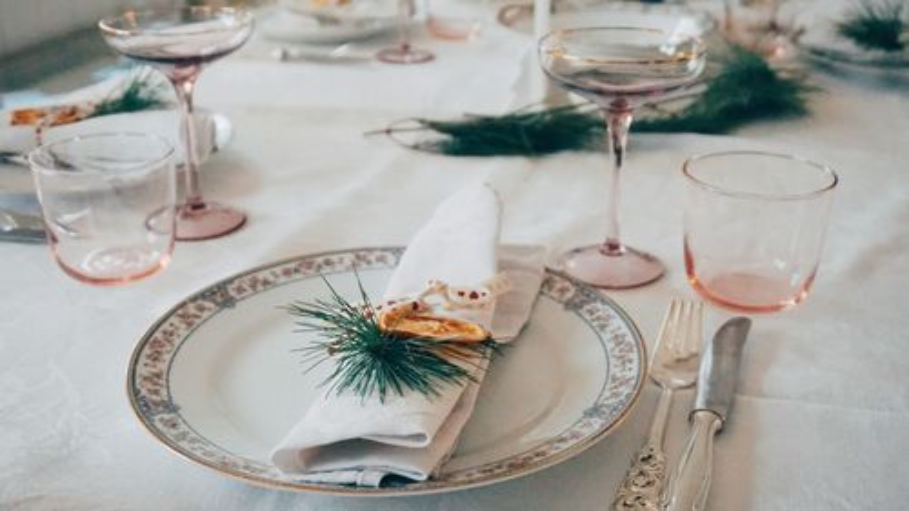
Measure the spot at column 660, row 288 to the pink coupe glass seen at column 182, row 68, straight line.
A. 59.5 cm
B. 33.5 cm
B. 33.5 cm
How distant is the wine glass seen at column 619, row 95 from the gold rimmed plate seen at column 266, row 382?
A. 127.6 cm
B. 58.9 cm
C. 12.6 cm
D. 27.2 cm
D. 27.2 cm
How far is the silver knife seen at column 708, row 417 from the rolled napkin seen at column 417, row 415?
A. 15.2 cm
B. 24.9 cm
A. 15.2 cm
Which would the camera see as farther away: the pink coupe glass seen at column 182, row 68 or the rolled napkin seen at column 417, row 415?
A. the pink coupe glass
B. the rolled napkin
A. the pink coupe glass
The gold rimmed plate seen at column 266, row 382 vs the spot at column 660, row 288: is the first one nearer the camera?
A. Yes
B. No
A. Yes
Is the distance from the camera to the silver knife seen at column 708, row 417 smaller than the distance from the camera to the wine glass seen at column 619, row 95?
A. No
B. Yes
B. Yes
